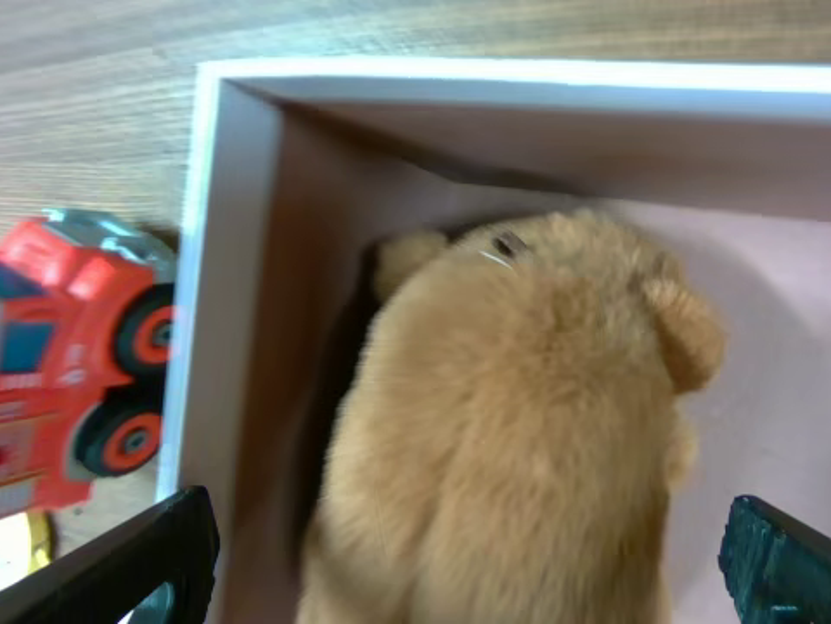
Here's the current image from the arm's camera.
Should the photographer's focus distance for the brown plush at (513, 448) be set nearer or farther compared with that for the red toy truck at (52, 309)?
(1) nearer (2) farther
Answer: 1
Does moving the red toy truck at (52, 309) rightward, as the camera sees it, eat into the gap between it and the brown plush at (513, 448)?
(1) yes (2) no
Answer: 1
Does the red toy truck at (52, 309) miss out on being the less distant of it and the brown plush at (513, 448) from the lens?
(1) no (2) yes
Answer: 2
